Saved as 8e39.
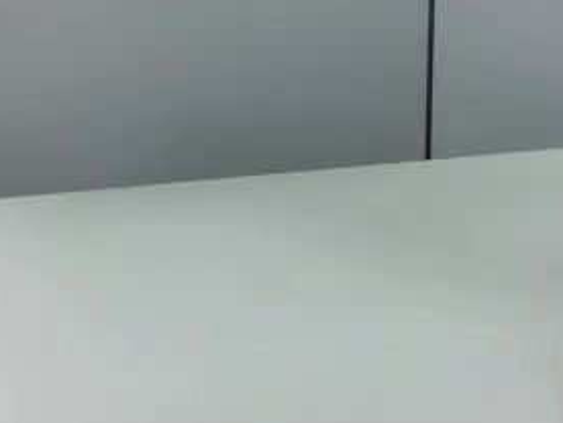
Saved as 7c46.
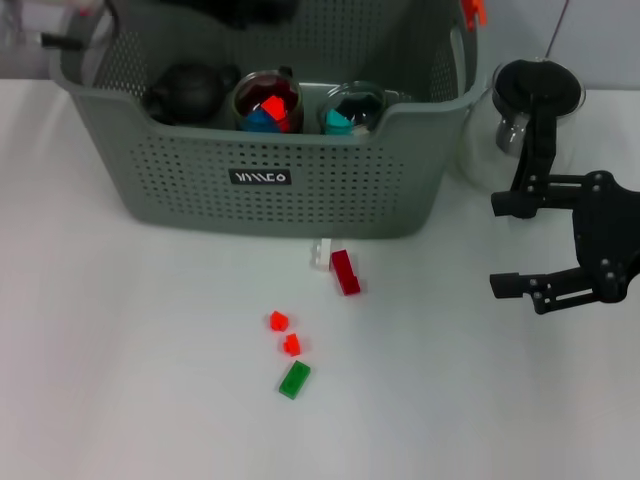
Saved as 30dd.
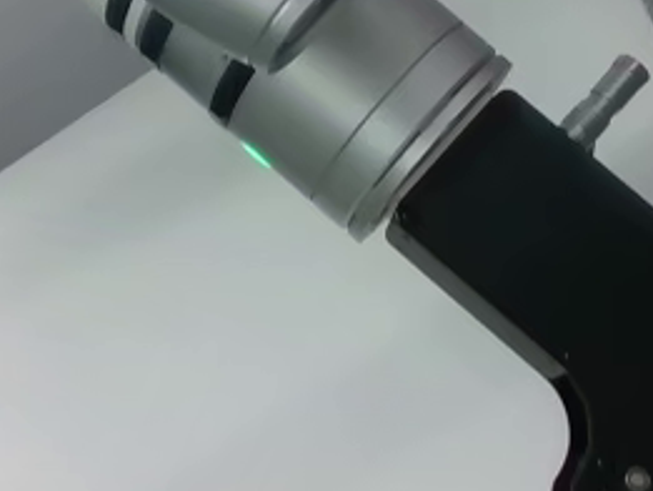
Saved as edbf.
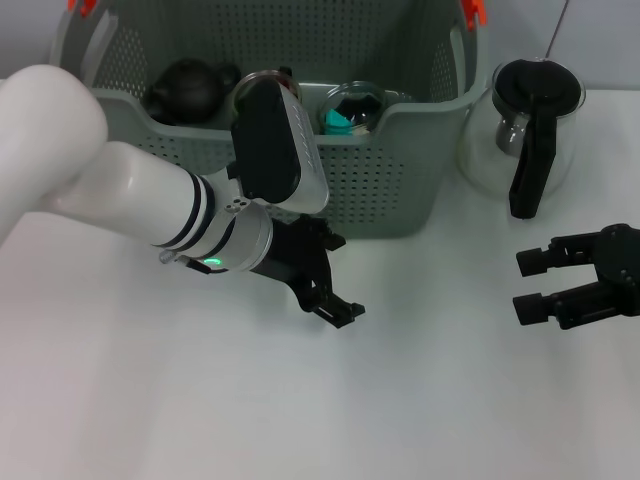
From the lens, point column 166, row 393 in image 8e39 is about 61 cm away.
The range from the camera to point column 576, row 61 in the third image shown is 62 cm.
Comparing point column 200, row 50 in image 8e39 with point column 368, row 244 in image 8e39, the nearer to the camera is point column 368, row 244 in image 8e39.
